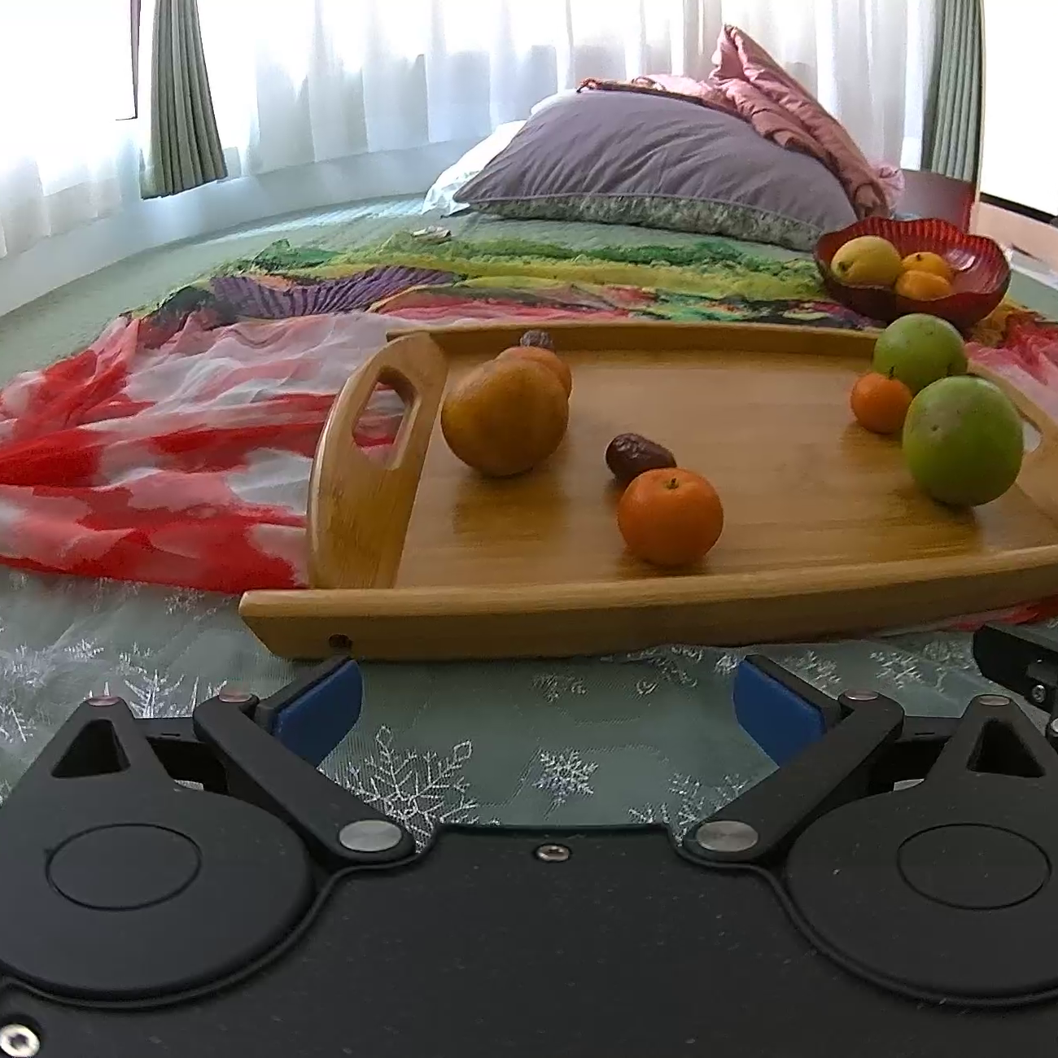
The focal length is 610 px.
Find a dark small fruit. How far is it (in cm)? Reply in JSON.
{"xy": [629, 453], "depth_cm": 23.9}
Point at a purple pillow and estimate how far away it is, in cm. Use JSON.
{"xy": [670, 163], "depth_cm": 83.4}
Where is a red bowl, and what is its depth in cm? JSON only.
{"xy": [982, 273], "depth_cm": 48.1}
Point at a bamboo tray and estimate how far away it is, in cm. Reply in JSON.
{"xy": [430, 560], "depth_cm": 21.5}
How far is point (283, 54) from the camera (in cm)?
119.6
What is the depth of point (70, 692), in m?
0.159
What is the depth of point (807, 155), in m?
0.842
